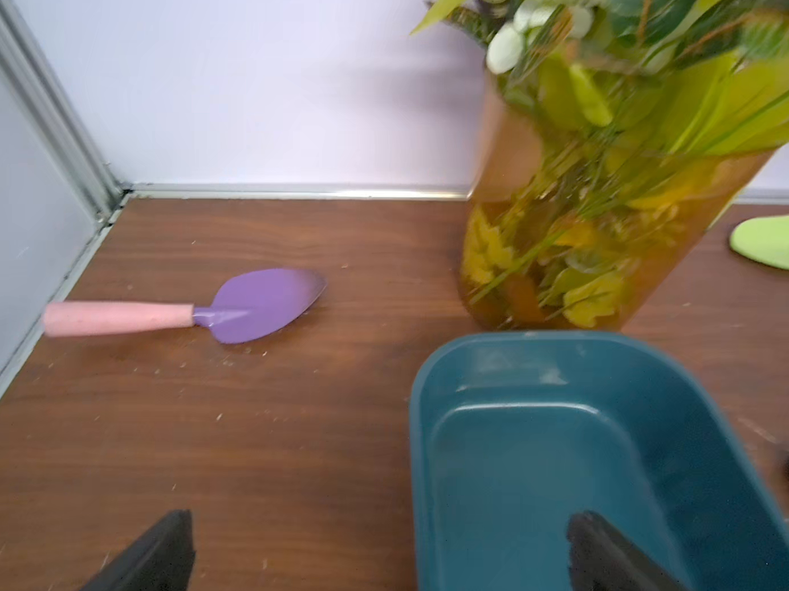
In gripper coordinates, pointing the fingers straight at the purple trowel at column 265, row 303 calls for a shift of 9.4 centimetres left and 6.4 centimetres down.
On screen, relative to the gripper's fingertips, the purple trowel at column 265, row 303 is higher.
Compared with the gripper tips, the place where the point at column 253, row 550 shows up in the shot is lower.
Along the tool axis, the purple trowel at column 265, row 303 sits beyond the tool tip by 23.2 centimetres.
